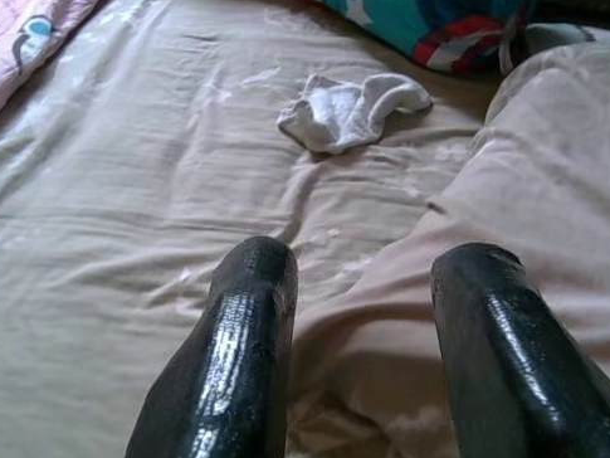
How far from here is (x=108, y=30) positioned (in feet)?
2.720

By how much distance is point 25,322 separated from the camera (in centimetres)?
44.8

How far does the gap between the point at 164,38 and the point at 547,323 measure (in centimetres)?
85.7

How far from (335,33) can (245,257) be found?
82.2 cm

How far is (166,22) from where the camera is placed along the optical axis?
33.84 inches

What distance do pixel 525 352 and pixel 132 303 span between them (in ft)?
1.463

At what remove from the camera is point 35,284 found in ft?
1.565

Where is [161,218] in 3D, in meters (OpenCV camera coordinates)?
(-0.151, -0.011, 0.545)

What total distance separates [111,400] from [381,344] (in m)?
0.225

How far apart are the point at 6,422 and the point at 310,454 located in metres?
0.232

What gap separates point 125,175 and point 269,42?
1.187 feet

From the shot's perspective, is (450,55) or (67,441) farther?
(450,55)

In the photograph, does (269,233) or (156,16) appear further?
(156,16)

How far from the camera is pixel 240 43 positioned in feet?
2.670

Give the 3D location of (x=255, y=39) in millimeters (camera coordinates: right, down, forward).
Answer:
(-78, -305, 823)

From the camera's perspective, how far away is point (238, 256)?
0.293 feet

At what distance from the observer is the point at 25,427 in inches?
15.11

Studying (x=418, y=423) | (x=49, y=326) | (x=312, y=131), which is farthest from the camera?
(x=312, y=131)

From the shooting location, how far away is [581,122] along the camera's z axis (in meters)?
0.499

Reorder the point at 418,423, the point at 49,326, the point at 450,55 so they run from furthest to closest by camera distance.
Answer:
the point at 450,55, the point at 49,326, the point at 418,423

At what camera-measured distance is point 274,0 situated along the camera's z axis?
36.21 inches

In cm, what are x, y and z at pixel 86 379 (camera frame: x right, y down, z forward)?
(-17.6, 12.2, 41.2)

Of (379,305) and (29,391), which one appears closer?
(379,305)
